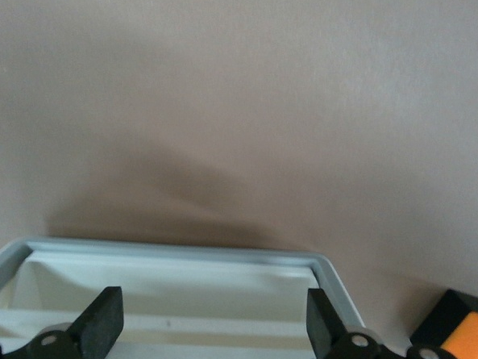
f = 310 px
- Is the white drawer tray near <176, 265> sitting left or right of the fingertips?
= left
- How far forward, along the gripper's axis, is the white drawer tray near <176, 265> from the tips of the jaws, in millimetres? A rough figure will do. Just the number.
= 107
